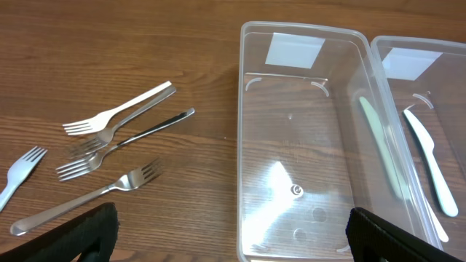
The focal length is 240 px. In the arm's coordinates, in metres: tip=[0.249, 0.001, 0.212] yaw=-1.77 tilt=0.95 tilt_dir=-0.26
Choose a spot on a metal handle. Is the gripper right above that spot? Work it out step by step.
Metal handle: pixel (25, 225)
Spot straight below the gripper: (216, 244)
Gap right in the image ≈ -0.230 m
Gap up in the image ≈ 0.018 m
Image right, in the arm's axes = (cos(yaw), sin(yaw)) = (cos(-1.77), sin(-1.77)) = (-0.198, -0.980)
Image up, in the arm's axes = (-sin(yaw), cos(yaw)) = (0.980, -0.198)
Move = gap right · image right + gap up · image up = -0.230 · (-0.198, -0.980) + 0.018 · (0.980, -0.198) = (0.063, 0.222) m
Goal = tip + move = (0.249, 0.001) + (0.063, 0.222) = (0.312, 0.223) m
Distance to move = √(0.063² + 0.222²) = 0.231 m
Lined up (within 0.02 m)? 0.231 ≥ 0.02, so no
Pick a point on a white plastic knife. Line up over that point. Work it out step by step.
White plastic knife: pixel (448, 207)
Spot straight below the gripper: (216, 244)
Gap right in the image ≈ 0.321 m
Gap up in the image ≈ 0.048 m
Image right, in the arm's axes = (cos(yaw), sin(yaw)) = (cos(-1.77), sin(-1.77)) = (-0.198, -0.980)
Image up, in the arm's axes = (-sin(yaw), cos(yaw)) = (0.980, -0.198)
Move = gap right · image right + gap up · image up = 0.321 · (-0.198, -0.980) + 0.048 · (0.980, -0.198) = (-0.017, -0.324) m
Goal = tip + move = (0.249, 0.001) + (-0.017, -0.324) = (0.232, -0.323) m
Distance to move = √((-0.017)² + (-0.324)²) = 0.324 m
Already lined up (within 0.02 m)? 0.324 ≥ 0.02, so no
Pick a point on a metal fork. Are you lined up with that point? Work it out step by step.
Metal fork: pixel (148, 172)
Spot straight below the gripper: (216, 244)
Gap right in the image ≈ -0.096 m
Gap up in the image ≈ 0.089 m
Image right, in the arm's axes = (cos(yaw), sin(yaw)) = (cos(-1.77), sin(-1.77)) = (-0.198, -0.980)
Image up, in the arm's axes = (-sin(yaw), cos(yaw)) = (0.980, -0.198)
Move = gap right · image right + gap up · image up = -0.096 · (-0.198, -0.980) + 0.089 · (0.980, -0.198) = (0.106, 0.076) m
Goal = tip + move = (0.249, 0.001) + (0.106, 0.076) = (0.355, 0.077) m
Distance to move = √(0.106² + 0.076²) = 0.130 m
Lined up (within 0.02 m)? 0.130 ≥ 0.02, so no
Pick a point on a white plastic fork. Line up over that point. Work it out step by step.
White plastic fork: pixel (92, 124)
Spot straight below the gripper: (216, 244)
Gap right in the image ≈ -0.188 m
Gap up in the image ≈ 0.157 m
Image right, in the arm's axes = (cos(yaw), sin(yaw)) = (cos(-1.77), sin(-1.77)) = (-0.198, -0.980)
Image up, in the arm's axes = (-sin(yaw), cos(yaw)) = (0.980, -0.198)
Move = gap right · image right + gap up · image up = -0.188 · (-0.198, -0.980) + 0.157 · (0.980, -0.198) = (0.191, 0.153) m
Goal = tip + move = (0.249, 0.001) + (0.191, 0.153) = (0.440, 0.154) m
Distance to move = √(0.191² + 0.153²) = 0.245 m
Already lined up (within 0.02 m)? 0.245 ≥ 0.02, so no
